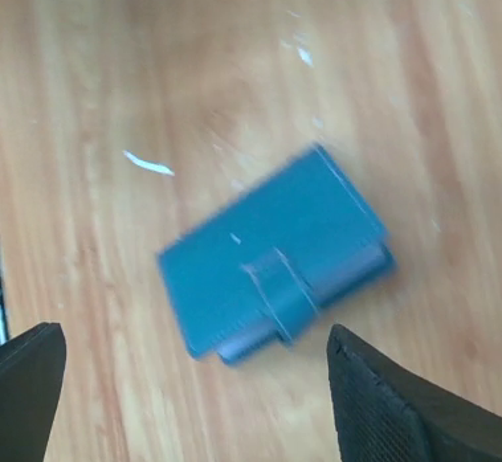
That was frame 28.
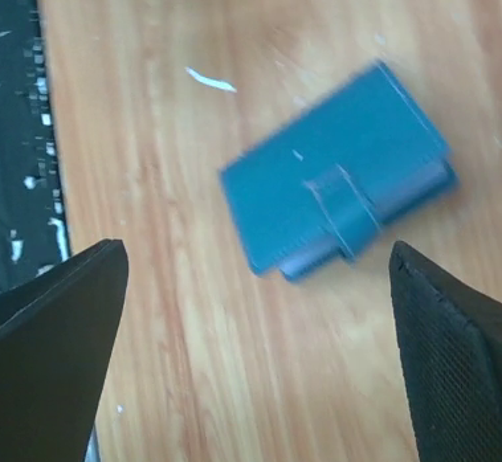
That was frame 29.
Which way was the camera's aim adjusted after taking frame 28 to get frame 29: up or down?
Down
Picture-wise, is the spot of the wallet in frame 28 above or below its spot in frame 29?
Below
